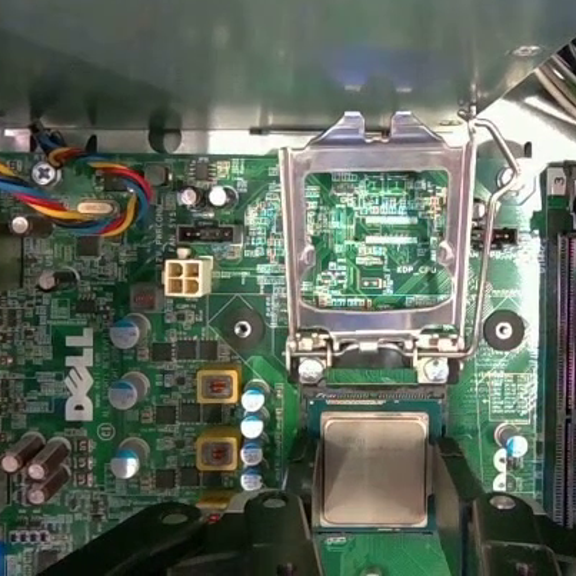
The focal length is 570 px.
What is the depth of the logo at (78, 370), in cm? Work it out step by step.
Actual size ≈ 2.4 cm
Endpoints: (78, 336), (78, 420)
Size in pixels = 420 − 336 = 84 px
Depth = focal length × actual size / size in pixels = 570 × 2.4 / 84 = 16.3 cm
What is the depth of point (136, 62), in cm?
10.3
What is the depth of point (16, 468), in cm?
14.9
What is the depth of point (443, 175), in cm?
16.4
